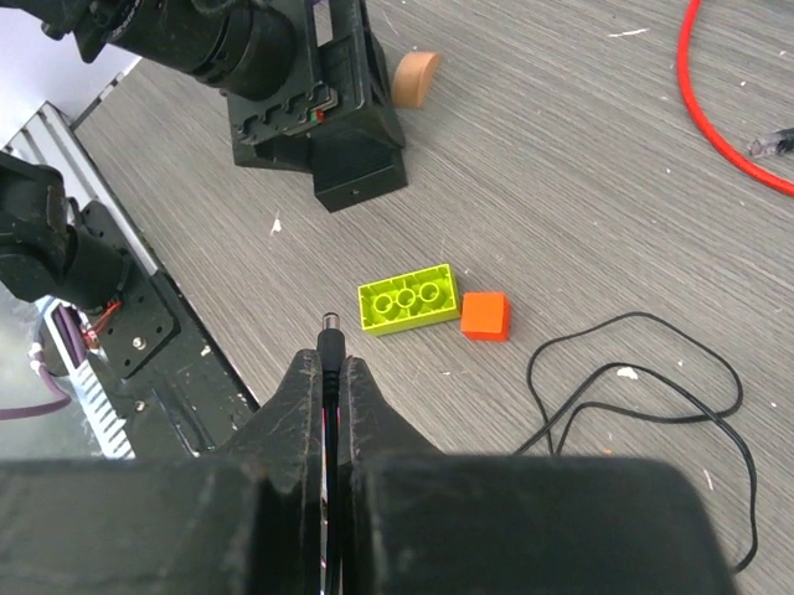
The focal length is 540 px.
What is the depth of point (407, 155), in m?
0.414
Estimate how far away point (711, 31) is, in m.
0.346
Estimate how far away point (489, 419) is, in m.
0.327
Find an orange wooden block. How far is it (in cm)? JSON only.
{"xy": [484, 306], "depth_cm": 32.6}
